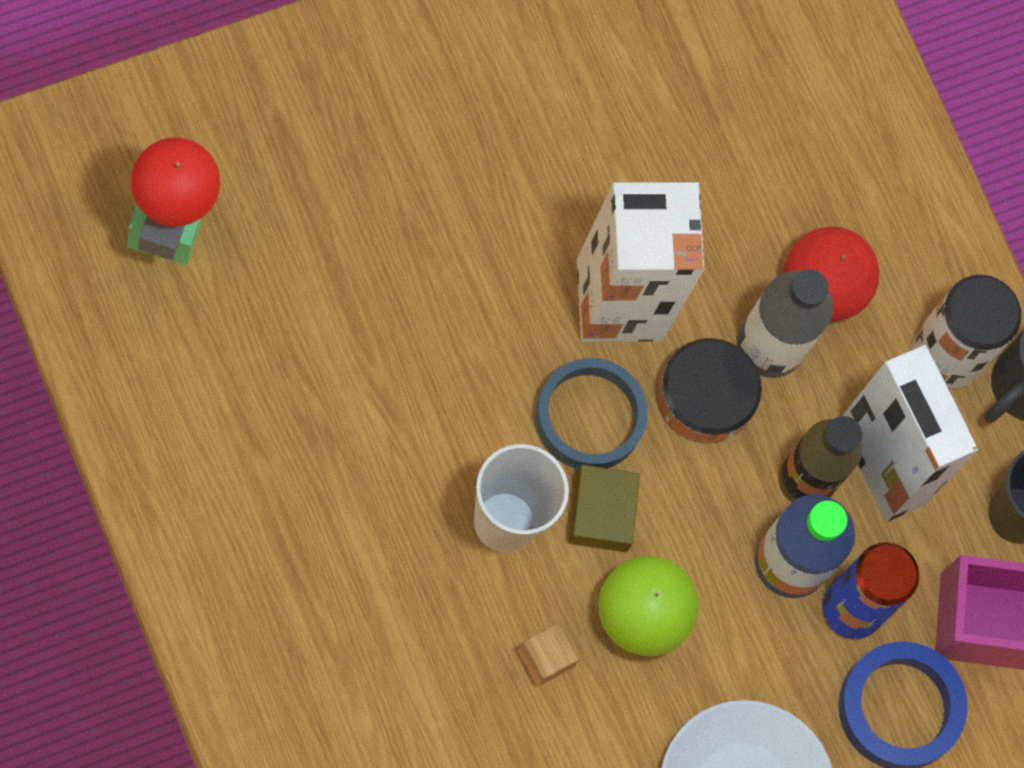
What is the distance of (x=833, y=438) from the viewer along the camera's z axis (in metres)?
2.972

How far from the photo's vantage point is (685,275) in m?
2.954

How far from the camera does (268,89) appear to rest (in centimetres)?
314.8

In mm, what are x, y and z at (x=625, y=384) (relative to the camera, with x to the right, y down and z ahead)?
(96, 0, 3095)

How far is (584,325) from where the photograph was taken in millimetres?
3102

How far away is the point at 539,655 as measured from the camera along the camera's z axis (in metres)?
3.003

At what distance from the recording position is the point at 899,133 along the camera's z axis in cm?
321.4

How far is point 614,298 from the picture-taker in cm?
300.5

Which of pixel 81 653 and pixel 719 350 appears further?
pixel 81 653

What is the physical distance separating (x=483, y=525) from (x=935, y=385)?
0.385 m

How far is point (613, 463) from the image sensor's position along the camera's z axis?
308.0 centimetres

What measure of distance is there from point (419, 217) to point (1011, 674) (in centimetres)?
63.4

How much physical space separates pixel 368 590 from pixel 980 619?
518 millimetres

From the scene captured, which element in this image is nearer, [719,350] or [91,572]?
[719,350]

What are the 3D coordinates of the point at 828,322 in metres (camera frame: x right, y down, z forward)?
(0.262, -0.051, 3.032)

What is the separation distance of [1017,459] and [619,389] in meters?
0.341

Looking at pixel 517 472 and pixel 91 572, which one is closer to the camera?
pixel 517 472

